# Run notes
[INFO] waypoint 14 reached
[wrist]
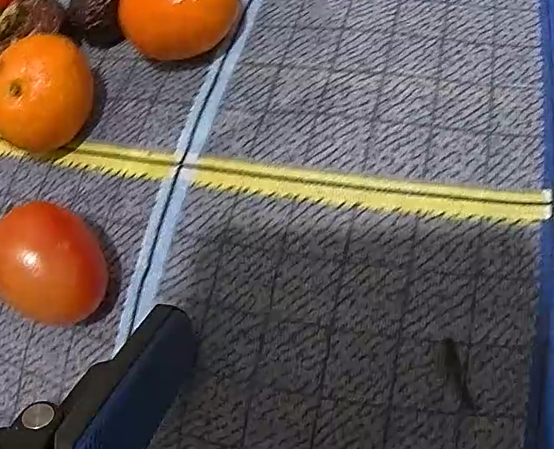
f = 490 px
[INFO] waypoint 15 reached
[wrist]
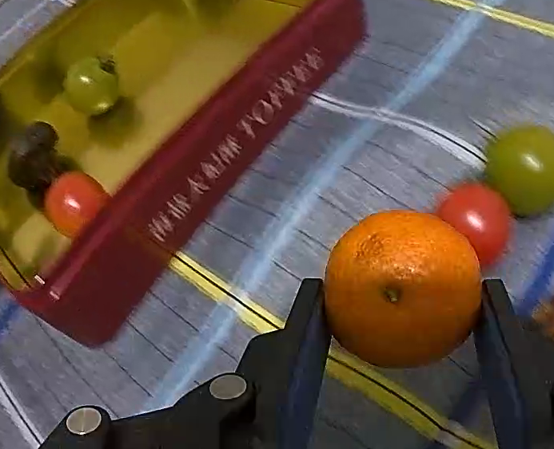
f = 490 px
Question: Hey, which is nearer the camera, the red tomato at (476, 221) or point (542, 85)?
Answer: The red tomato at (476, 221)

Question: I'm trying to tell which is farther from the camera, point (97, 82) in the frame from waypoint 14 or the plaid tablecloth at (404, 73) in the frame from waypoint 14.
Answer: Point (97, 82) in the frame from waypoint 14

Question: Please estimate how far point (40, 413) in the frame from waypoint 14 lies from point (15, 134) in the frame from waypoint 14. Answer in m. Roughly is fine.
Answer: 0.09 meters

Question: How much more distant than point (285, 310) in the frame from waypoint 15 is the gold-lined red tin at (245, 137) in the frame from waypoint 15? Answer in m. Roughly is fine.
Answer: 0.03 meters

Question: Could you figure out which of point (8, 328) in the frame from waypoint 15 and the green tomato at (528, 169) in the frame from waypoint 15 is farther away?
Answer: Point (8, 328) in the frame from waypoint 15

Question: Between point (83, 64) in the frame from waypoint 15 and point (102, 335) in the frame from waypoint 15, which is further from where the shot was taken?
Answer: Point (83, 64) in the frame from waypoint 15

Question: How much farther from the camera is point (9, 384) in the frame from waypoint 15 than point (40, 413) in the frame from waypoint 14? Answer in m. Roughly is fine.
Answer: 0.13 meters

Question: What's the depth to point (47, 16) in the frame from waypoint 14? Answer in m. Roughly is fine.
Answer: 0.16 meters

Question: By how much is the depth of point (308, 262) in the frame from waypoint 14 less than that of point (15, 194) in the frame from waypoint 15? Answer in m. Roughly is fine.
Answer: 0.15 meters

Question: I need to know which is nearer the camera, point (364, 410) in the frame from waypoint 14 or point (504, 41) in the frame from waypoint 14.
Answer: Point (364, 410) in the frame from waypoint 14

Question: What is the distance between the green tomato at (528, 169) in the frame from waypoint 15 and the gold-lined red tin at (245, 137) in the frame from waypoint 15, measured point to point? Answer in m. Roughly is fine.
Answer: 0.12 meters

